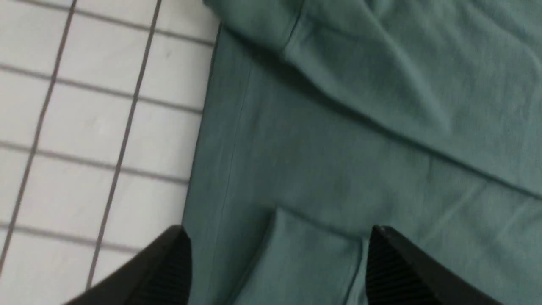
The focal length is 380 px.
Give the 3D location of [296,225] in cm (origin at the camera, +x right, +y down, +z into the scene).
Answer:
(1.4, 4.2, 23.3)

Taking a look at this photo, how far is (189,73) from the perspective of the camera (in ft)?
0.770

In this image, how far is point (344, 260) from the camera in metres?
0.233

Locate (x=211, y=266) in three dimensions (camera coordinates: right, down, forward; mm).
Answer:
(-37, 65, 226)

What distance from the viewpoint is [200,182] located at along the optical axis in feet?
0.756

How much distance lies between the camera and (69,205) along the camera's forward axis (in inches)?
8.61

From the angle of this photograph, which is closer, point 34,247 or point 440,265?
point 440,265

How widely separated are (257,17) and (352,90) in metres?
0.077

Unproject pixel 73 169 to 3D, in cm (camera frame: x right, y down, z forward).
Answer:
(-11.4, 0.7, 22.1)

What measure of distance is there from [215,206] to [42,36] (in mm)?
143

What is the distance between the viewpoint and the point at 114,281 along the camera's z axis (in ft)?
0.271

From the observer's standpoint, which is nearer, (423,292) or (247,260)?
(423,292)

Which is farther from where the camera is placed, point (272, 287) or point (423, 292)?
point (272, 287)

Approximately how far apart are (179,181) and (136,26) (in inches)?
3.87

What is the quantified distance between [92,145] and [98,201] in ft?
0.108

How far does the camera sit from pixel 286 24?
245 mm

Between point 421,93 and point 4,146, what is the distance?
0.253 meters

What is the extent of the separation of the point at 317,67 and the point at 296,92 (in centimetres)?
2.1

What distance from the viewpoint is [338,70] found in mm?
246

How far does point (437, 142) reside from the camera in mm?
250

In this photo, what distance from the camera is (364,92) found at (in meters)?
0.247
